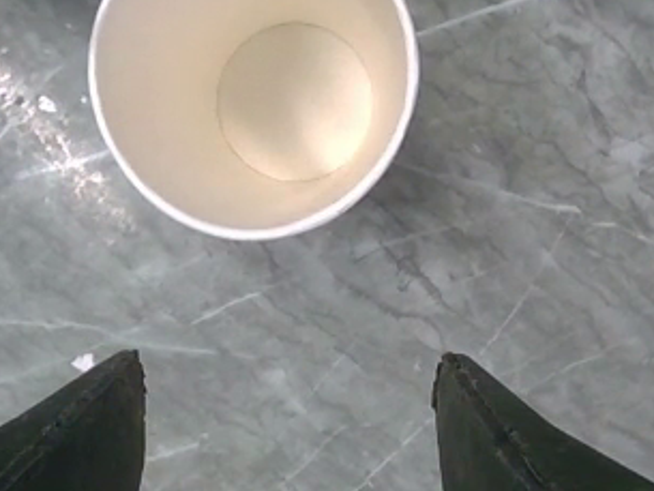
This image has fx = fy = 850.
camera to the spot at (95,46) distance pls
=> 226 millimetres
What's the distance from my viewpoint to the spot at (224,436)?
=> 348 millimetres
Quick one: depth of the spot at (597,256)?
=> 330 millimetres
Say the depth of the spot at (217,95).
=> 330 millimetres
